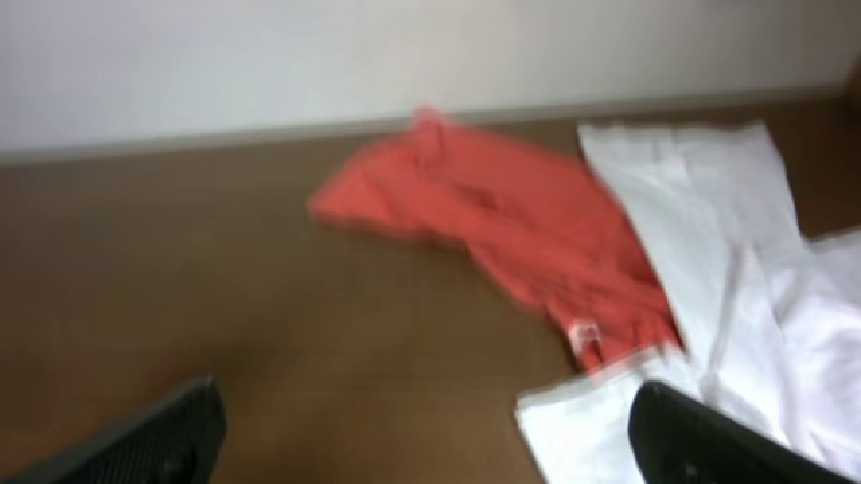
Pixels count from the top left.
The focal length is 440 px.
Q: How far am I from the red fabric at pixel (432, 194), measured at the fingertips?
[1] 3.8 inches
[2] 7.2 inches
[3] 13.6 inches
[4] 26.0 inches
A: 3
